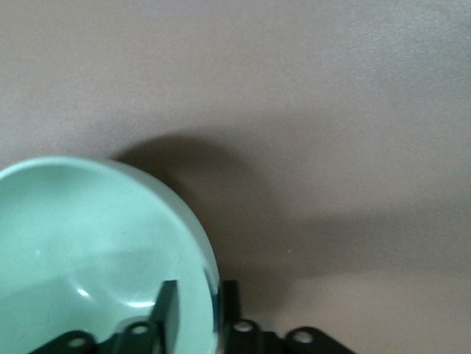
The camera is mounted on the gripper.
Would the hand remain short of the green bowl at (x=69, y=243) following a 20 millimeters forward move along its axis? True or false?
True.
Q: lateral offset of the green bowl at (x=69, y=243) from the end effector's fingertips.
I'd say 0.076 meters left.
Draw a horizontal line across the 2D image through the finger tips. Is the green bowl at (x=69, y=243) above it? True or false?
True.
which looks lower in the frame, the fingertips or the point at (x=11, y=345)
In the frame, the point at (x=11, y=345) appears lower than the fingertips.
